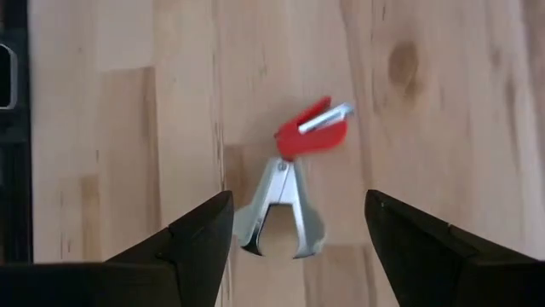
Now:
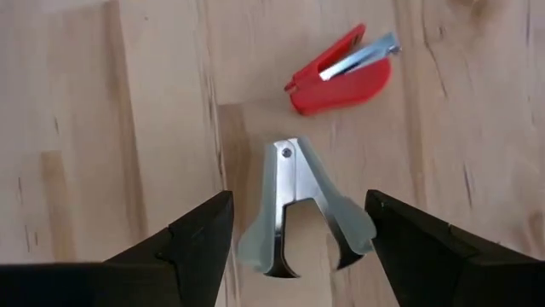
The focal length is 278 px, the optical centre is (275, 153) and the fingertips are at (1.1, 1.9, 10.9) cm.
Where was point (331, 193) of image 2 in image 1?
[305, 204]
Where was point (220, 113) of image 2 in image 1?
[226, 152]
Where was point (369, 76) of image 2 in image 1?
[332, 131]
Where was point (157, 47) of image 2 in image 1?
[181, 102]
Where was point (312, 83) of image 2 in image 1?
[292, 133]
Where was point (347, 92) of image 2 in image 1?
[318, 141]
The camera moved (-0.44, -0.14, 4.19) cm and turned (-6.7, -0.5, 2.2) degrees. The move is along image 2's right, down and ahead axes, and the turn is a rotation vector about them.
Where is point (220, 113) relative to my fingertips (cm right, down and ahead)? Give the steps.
Same point in image 1: (226, 152)
Lens distortion: small
Without the rotation = (226, 152) rotated by (6.7, 0.5, -2.2) degrees = (228, 121)
Shift in x = 228 − 220 = 8 px, too small to triangulate
Estimated depth ≈ 12.8 cm
Right of the camera = (x − centre x) × depth / focal length = (220 − 275) × 12.8 / 278 = -2.5 cm
Down from the camera = (y − centre y) × depth / focal length = (113 − 153) × 12.8 / 278 = -1.8 cm
Offset = (right, down, depth) − fingertips = (-2.5, -1.8, 12.8) − (1.1, 1.9, 10.9) = (-3.6, -3.7, 1.9) cm
Between the fingers? no
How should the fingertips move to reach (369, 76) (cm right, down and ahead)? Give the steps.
Same point in image 1: (332, 131)
Lens distortion: small
Without the rotation = (332, 131) rotated by (6.7, 0.5, -2.2) degrees = (334, 95)
Shift in x = 334 − 369 = -35 px
Pixels from centre = 334 − 275 = 59 px
Depth = (focal length × move right − pixels from centre × move ahead) / shift = (278 × (-0.44) − 59 × 4.19) / (-35) = (-122.32 − 247.21) / (-35) = -369.53 / (-35) = 10.6 cm
Right of the camera = (x − centre x) × depth / focal length = (369 − 275) × 10.6 / 278 = 3.6 cm
Down from the camera = (y − centre y) × depth / focal length = (76 − 153) × 10.6 / 278 = -2.9 cm
Offset = (right, down, depth) − fingertips = (3.6, -2.9, 10.6) − (1.1, 1.9, 10.9) = (2.5, -4.8, -0.3) cm
Between the fingers? no
